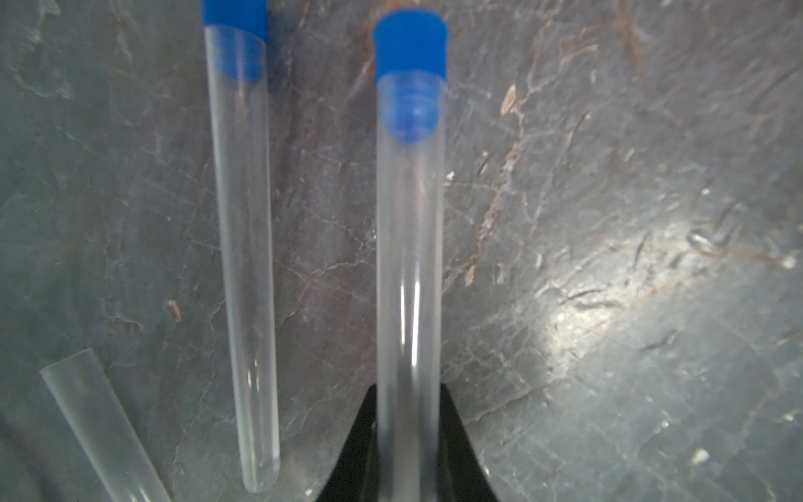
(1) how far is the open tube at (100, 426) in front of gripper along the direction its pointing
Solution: ~2.0 centimetres
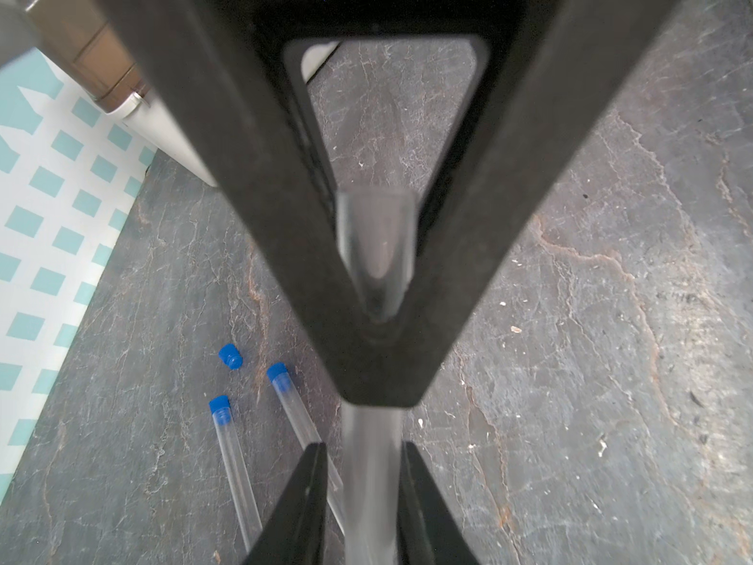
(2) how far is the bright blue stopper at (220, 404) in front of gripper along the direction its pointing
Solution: ~14.6 centimetres
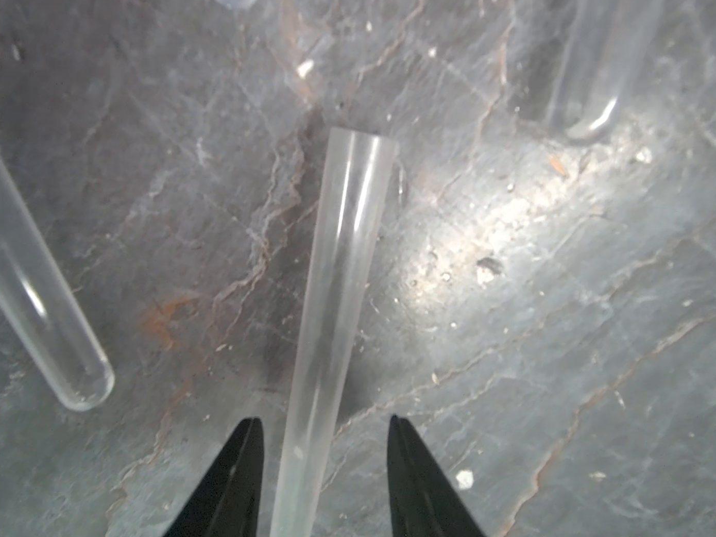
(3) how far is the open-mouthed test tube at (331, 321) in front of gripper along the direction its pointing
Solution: ~1.8 centimetres
